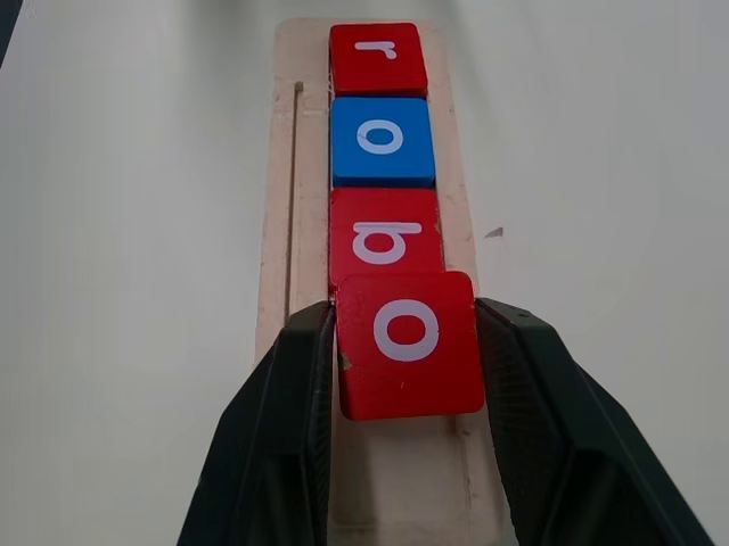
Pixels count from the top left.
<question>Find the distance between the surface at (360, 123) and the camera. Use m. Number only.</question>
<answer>0.14</answer>
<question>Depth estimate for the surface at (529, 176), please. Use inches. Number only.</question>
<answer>6</answer>
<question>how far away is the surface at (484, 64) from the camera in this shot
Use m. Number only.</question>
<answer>0.17</answer>
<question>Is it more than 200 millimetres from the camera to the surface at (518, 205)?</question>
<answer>no</answer>
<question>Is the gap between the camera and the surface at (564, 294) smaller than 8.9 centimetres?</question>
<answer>no</answer>
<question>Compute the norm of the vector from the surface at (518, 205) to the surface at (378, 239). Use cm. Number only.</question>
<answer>6</answer>
